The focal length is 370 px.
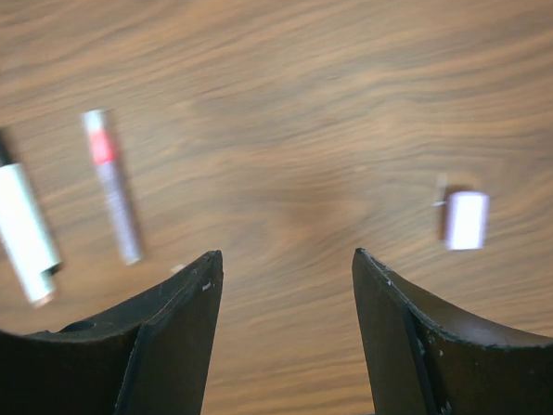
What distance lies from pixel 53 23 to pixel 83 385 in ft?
1.000

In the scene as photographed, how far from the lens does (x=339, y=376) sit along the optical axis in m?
0.296

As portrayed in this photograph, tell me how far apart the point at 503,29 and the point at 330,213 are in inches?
6.75

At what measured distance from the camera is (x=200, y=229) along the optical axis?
0.945 ft

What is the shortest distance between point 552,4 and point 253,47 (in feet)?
0.659

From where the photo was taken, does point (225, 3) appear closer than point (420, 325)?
No

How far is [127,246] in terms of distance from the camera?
0.288 m

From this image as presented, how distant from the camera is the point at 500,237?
0.263 m

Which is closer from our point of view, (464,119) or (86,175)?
(464,119)

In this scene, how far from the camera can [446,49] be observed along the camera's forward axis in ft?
0.809

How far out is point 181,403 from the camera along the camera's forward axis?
9.5cm

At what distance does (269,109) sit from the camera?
0.875ft

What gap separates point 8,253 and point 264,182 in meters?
0.227

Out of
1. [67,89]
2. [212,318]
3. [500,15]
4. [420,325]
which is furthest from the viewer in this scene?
[67,89]

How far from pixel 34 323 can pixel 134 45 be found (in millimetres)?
248

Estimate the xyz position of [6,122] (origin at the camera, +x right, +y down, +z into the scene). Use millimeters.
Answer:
(-211, -67, 291)

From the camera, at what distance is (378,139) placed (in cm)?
26.2

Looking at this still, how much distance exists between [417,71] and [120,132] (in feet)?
0.731

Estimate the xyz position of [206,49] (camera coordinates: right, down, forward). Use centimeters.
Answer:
(-5.0, -11.3, 26.5)

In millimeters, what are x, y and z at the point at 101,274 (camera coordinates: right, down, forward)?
(-145, 55, 304)

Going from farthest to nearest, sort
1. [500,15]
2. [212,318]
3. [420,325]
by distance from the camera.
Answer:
[500,15] > [212,318] > [420,325]

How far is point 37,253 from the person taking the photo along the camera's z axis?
0.300m

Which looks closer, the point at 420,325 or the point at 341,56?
the point at 420,325
